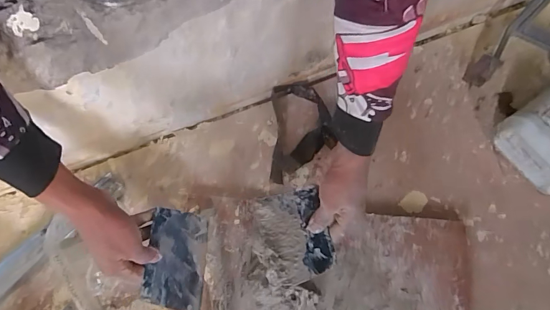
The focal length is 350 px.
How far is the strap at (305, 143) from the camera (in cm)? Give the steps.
Endpoints: (284, 84), (283, 184)
Physical size ≈ 18.5 cm
Size in the image = √((284 - 283)² + (184 - 84)²) = 100 px
Depth = focal length · physical size / size in the image = 350 · 18.5 / 100 = 64.8 cm
